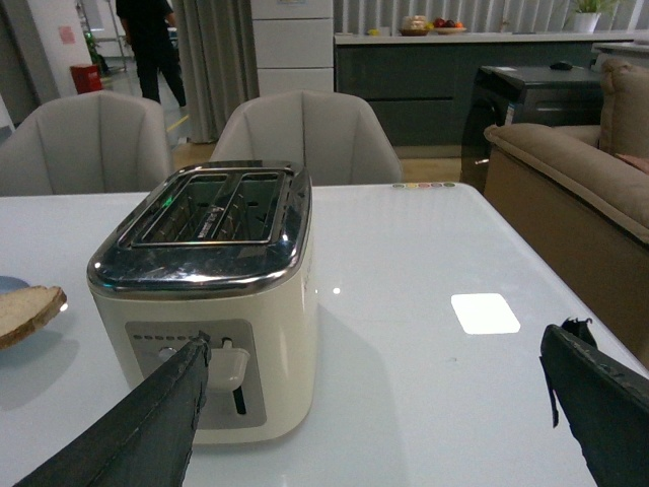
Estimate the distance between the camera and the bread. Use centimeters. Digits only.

43.5

